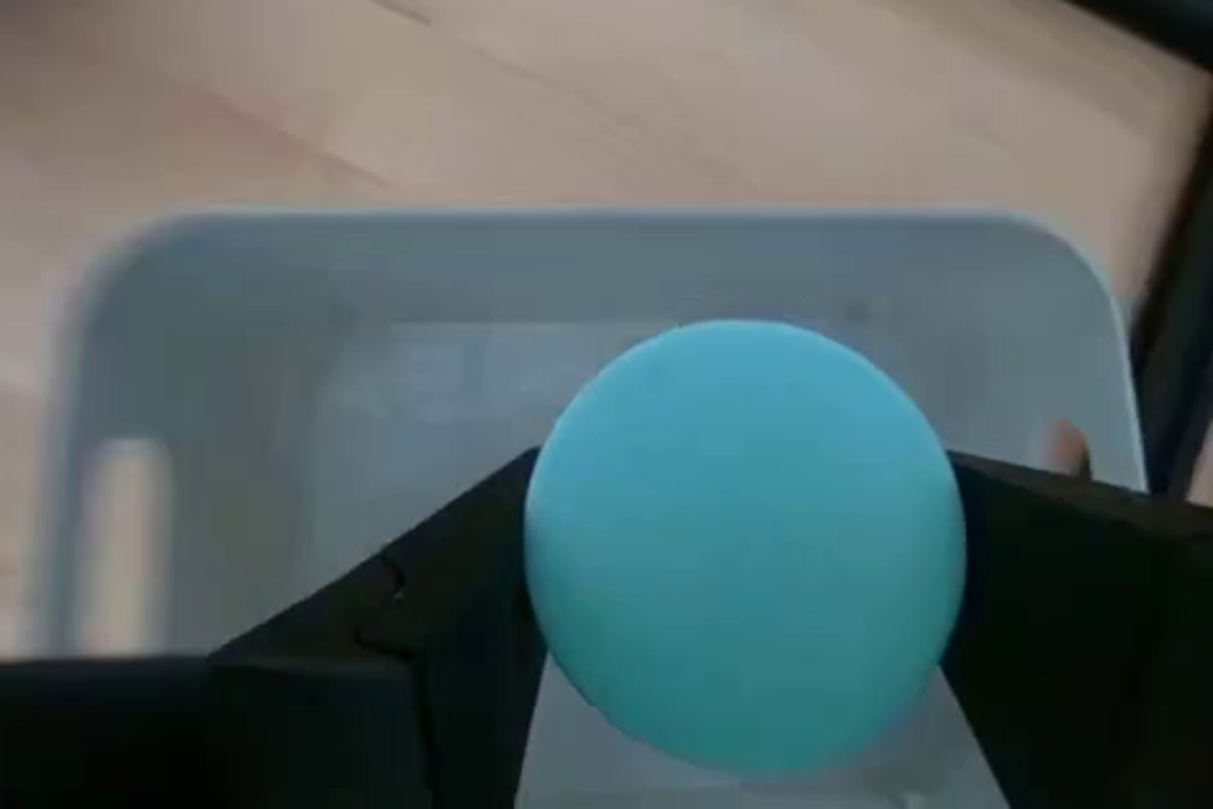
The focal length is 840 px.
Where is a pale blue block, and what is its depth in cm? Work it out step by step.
Pixel: (746, 530)
Edges: (528, 547), (962, 547)
Size in pixels = 962 - 528 = 434 px
Physical size ≈ 4.3 cm
Distance = focal length × physical size / size in pixels = 840 × 4.3 / 434 = 8.3 cm
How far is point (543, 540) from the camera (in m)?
0.083
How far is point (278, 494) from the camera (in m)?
0.216
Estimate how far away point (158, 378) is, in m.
0.167
